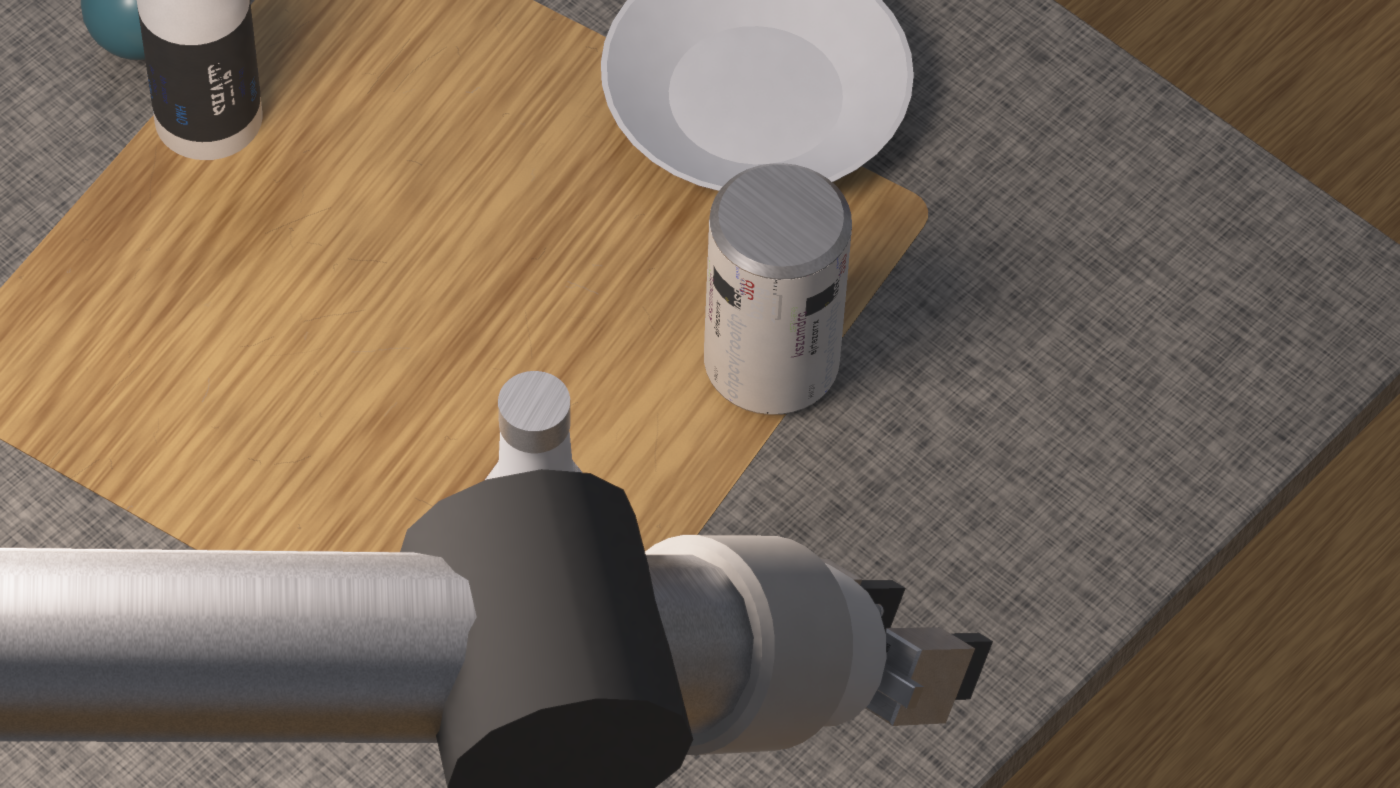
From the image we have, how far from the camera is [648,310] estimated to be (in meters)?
2.002

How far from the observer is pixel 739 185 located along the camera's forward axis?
6.212 feet

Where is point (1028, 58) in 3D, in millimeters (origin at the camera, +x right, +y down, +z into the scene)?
(169, -172, 2095)

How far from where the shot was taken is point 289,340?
1.987 m

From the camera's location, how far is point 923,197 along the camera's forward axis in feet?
6.709

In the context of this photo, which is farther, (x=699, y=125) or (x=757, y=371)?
(x=699, y=125)

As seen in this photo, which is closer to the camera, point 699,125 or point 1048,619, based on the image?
point 1048,619

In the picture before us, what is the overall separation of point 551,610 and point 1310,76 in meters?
1.823

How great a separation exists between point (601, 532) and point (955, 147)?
79.4cm

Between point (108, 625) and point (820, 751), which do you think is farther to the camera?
point (820, 751)

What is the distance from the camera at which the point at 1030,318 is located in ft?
6.580

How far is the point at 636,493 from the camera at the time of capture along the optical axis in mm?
1943

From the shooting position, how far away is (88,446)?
1.951 meters

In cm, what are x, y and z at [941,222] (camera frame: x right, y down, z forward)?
(12.1, -8.6, 203.7)

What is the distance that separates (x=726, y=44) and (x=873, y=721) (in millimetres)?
397

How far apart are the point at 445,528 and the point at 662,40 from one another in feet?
2.665

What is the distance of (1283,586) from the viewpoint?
2.765 metres
